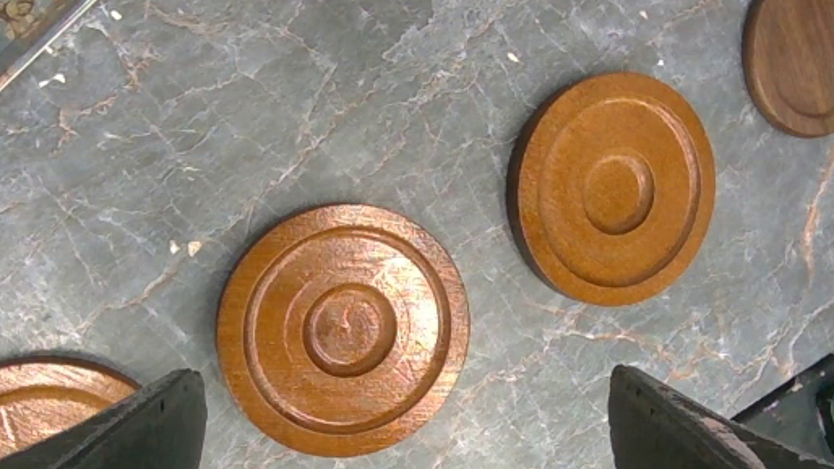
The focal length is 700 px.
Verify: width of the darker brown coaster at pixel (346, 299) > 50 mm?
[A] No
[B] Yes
B
